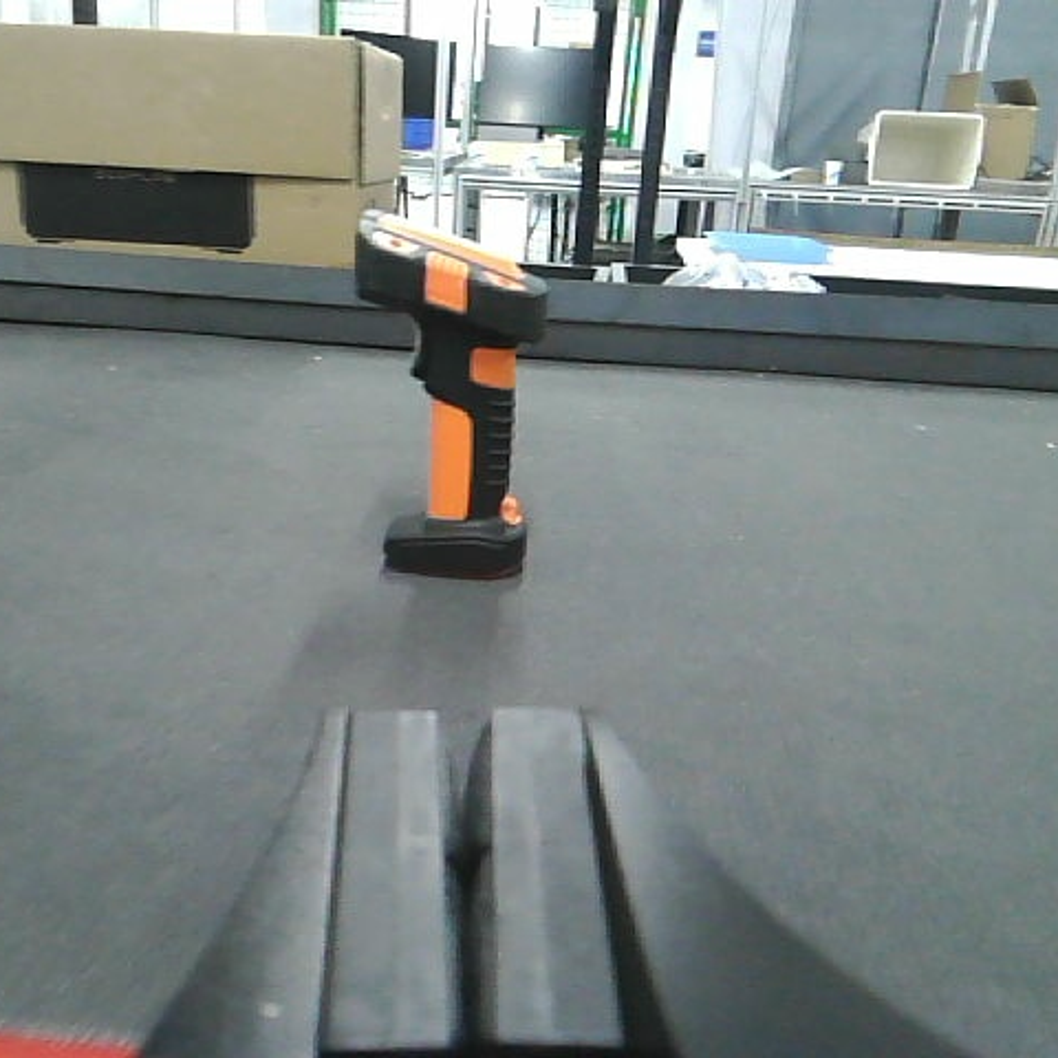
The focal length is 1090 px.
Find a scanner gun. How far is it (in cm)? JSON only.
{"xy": [457, 400], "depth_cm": 56.6}
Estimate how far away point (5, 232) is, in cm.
116.9
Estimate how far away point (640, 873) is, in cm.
8.9
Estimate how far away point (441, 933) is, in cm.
8.3
